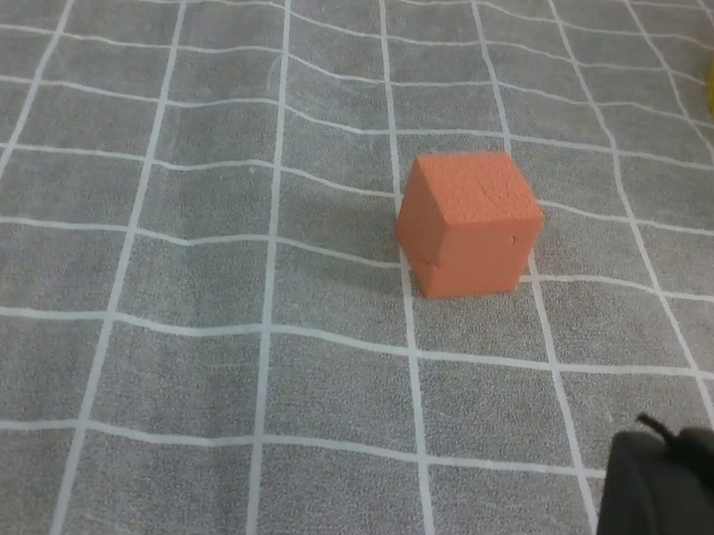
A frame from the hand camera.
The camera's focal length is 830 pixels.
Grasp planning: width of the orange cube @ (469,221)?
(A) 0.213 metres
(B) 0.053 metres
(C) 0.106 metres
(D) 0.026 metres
B
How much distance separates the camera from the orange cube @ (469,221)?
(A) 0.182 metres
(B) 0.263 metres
B
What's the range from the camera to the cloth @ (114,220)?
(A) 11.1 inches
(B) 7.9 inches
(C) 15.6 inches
A
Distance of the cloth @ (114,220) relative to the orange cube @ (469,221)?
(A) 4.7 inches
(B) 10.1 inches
A
